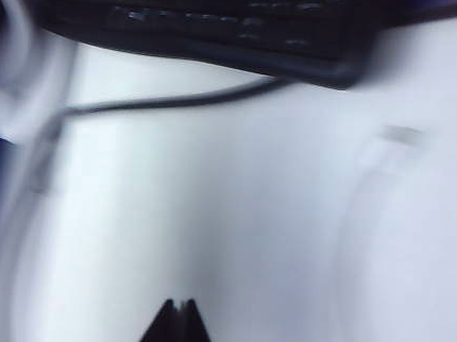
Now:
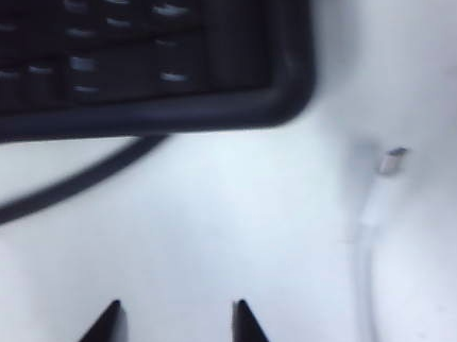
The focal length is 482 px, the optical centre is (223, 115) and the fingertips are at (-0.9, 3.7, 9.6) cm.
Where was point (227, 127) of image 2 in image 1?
[310, 81]
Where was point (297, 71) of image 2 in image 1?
[352, 61]
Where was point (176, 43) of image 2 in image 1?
[302, 24]
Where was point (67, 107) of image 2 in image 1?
[229, 45]
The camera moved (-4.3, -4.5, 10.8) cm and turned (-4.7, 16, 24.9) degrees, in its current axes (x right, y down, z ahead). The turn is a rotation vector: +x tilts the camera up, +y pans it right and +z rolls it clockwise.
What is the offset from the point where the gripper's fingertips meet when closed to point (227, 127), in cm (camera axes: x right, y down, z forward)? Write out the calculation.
Match in image 1: (310, 81)
Lens distortion: small
Without the rotation = (310, 81) rotated by (4.7, -16, -24.9) degrees = (148, 38)
Disparity in y = 38 − 127 = -89 px
Pixels from centre = 38 − 115 = -77 px
Depth = (focal length × move down − pixels from centre × move ahead) ÷ disparity = (482 × (-4.5) − (-77) × 10.8) ÷ (-89) = (-2169 − (-831.6)) ÷ (-89) = -1337.4 ÷ (-89) = 15.0 cm
Right of the camera = (x − centre x) × depth ÷ focal length = (227 − 223) × 15.0 ÷ 482 = 0.1 cm
Down from the camera = (y − centre y) × depth ÷ focal length = (127 − 115) × 15.0 ÷ 482 = 0.4 cm
From the fingertips = (right, down, depth) − fingertips = (0.1, 0.4, 15.0) − (-0.9, 3.7, 9.6) = (1.0, -3.3, 5.4) cm
If I closed now, would that point be between the fingertips? no
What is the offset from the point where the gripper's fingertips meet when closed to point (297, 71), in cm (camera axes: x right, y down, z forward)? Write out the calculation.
Match in image 1: (352, 61)
Lens distortion: small
Without the rotation = (352, 61) rotated by (4.7, -16, -24.9) degrees = (177, 3)
Disparity in x = 177 − 297 = -120 px
Pixels from centre = 177 − 223 = -46 px
Depth = (focal length × move right − pixels from centre × move ahead) ÷ disparity = (482 × (-4.3) − (-46) × 10.8) ÷ (-120) = (-2072.6 − (-496.8)) ÷ (-120) = -1575.8 ÷ (-120) = 13.1 cm
Right of the camera = (x − centre x) × depth ÷ focal length = (297 − 223) × 13.1 ÷ 482 = 2.0 cm
Down from the camera = (y − centre y) × depth ÷ focal length = (71 − 115) × 13.1 ÷ 482 = -1.2 cm
From the fingertips = (right, down, depth) − fingertips = (2.0, -1.2, 13.1) − (-0.9, 3.7, 9.6) = (2.9, -4.9, 3.5) cm
If I closed now, would that point be between the fingertips? no
